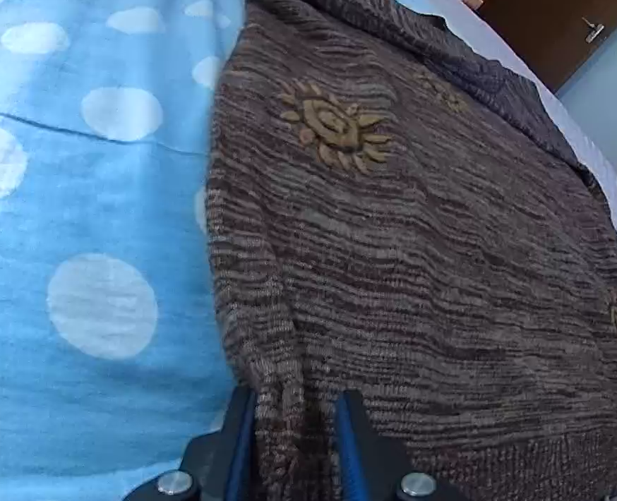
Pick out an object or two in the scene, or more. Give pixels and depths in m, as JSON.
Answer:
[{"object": "bed", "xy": [37, 208], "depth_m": 0.105}]

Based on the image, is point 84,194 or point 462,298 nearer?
point 84,194

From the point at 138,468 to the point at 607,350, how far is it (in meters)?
0.289

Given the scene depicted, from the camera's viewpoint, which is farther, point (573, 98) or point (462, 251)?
point (573, 98)

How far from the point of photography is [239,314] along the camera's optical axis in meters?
0.113

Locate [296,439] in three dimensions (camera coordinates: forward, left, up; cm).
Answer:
(10.3, 0.3, -4.8)

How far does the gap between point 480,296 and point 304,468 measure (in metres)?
0.116

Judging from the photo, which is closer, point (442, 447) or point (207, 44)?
point (442, 447)

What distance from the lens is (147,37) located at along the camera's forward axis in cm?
17.4

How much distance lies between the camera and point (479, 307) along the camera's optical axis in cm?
17.8

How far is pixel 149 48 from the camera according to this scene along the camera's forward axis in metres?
0.169

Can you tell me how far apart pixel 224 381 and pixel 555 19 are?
2907mm

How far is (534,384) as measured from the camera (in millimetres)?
177

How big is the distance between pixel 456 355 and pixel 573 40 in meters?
2.699

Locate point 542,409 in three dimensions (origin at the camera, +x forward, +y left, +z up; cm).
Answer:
(17.3, -11.2, -7.2)

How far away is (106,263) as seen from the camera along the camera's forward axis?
109 millimetres

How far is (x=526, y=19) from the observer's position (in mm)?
2272

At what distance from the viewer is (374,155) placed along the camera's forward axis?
185 mm
